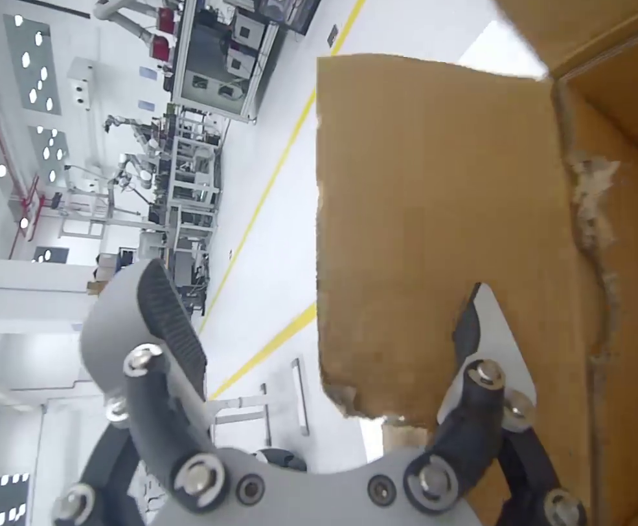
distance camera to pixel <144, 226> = 16.9 feet
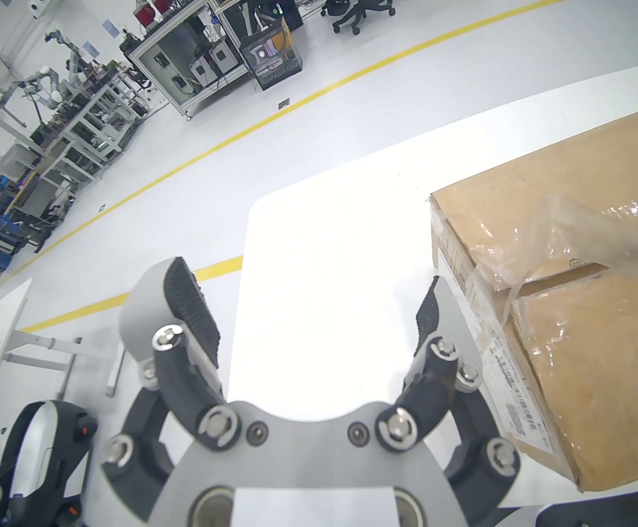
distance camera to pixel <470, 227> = 0.7 feet
